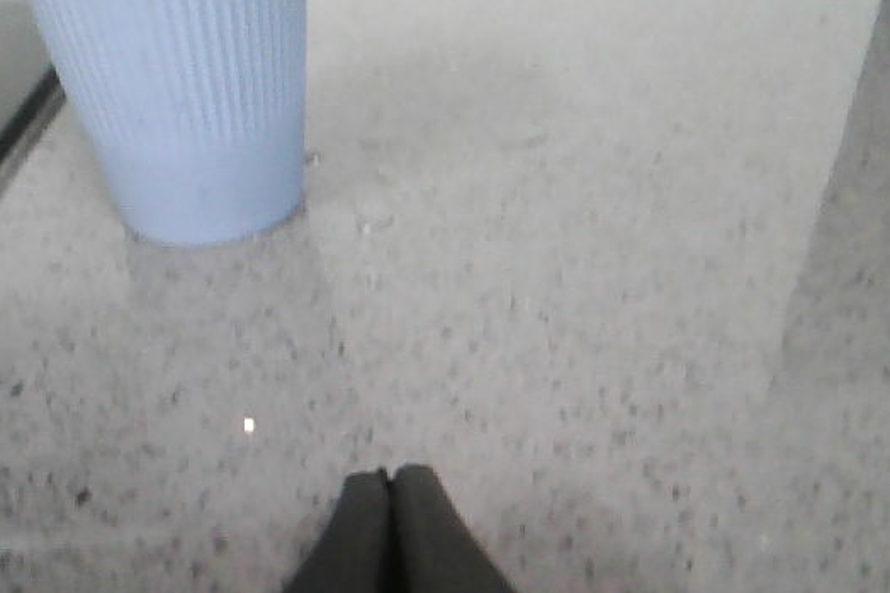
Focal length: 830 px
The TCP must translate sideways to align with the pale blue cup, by fifty-two millimetres left.
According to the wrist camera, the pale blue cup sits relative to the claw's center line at sixty-six millimetres up.
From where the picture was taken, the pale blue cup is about one hundred ninety-four millimetres away.
